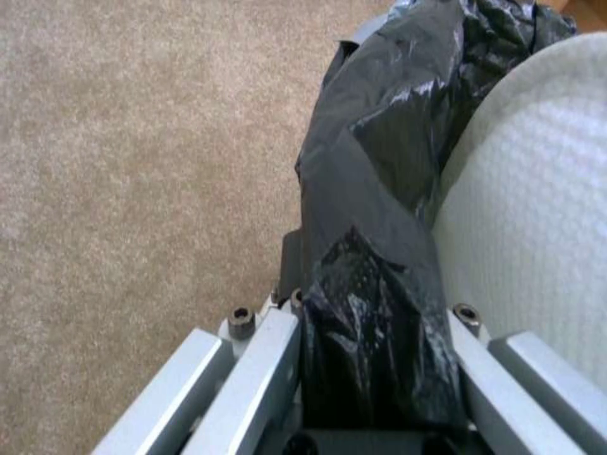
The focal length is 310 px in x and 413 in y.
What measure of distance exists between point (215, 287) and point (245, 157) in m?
0.150

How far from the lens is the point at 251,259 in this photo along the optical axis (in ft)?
1.250

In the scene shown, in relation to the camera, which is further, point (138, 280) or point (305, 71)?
point (305, 71)

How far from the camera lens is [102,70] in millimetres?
428

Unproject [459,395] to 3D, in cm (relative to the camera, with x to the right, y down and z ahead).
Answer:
(3.9, 3.1, 7.5)

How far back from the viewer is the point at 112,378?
0.974ft

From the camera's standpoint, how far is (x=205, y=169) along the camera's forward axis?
410mm

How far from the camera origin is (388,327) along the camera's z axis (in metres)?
0.084

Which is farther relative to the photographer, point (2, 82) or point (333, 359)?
point (2, 82)

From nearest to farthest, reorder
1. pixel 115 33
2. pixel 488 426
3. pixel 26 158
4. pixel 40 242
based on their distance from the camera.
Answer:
pixel 488 426 < pixel 40 242 < pixel 26 158 < pixel 115 33

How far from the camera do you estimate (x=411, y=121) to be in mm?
104

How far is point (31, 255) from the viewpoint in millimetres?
319

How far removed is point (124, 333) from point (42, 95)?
10.62 inches

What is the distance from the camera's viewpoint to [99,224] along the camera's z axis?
0.348 m

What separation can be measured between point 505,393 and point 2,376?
38.7 cm

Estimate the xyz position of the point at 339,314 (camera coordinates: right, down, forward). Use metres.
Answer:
(0.011, 0.019, 0.087)

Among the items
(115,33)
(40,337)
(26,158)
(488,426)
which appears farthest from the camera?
(115,33)

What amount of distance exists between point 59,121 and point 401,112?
446 mm

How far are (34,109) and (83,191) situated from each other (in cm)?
11.4

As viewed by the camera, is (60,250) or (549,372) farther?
(60,250)

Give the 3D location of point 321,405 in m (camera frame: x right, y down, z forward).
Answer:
(0.006, 0.040, 0.090)

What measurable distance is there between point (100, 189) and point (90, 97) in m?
0.114

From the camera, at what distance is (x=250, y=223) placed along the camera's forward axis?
0.398 metres
